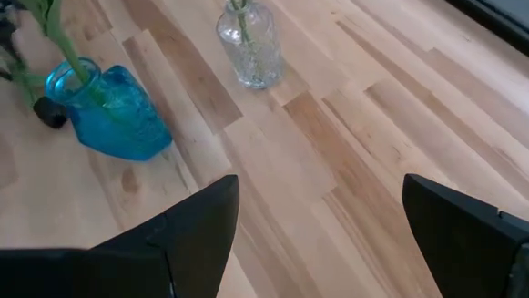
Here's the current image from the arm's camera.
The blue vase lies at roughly 28.0cm from the camera.
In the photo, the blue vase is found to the left of the gripper.
